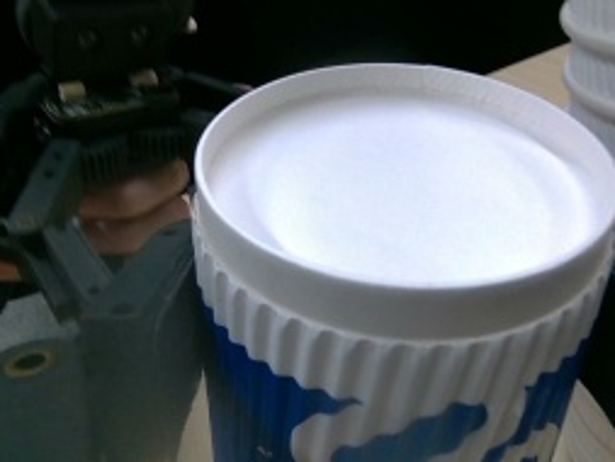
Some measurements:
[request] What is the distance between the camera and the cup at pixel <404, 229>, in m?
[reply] 0.067
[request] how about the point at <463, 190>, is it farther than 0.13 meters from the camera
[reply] No
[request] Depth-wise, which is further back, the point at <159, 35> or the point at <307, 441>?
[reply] point at <159, 35>
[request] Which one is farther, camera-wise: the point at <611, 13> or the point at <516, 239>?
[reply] point at <611, 13>
